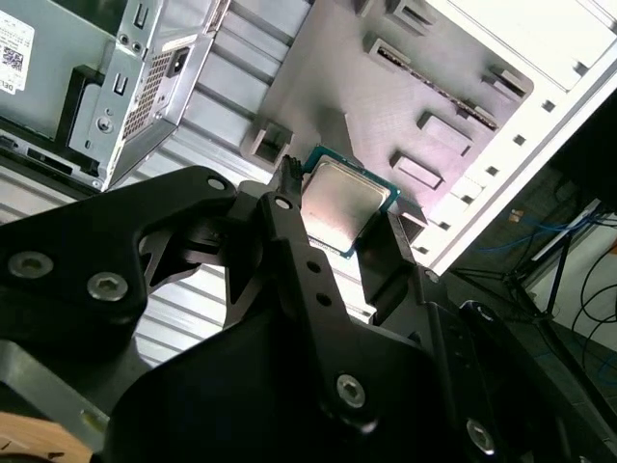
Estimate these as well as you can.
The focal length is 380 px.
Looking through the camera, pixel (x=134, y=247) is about 7.6 centimetres away.
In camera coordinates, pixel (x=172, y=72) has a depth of 32.4 centimetres.
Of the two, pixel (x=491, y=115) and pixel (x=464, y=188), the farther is pixel (x=464, y=188).
